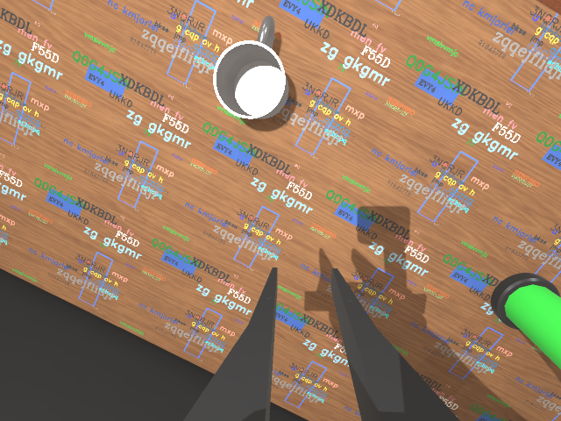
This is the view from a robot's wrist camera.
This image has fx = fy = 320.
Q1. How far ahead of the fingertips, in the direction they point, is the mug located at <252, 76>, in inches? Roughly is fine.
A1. 12 in forward.

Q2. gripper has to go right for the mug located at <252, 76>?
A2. No

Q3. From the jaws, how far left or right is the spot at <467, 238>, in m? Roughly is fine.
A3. Roughly 0.26 m to the right.

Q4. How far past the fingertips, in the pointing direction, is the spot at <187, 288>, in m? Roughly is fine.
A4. Estimated 0.31 m.

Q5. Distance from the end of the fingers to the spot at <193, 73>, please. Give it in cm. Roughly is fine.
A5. Distance is 37 cm.

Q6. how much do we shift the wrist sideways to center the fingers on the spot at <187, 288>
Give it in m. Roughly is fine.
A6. It's 0.18 m to the left.

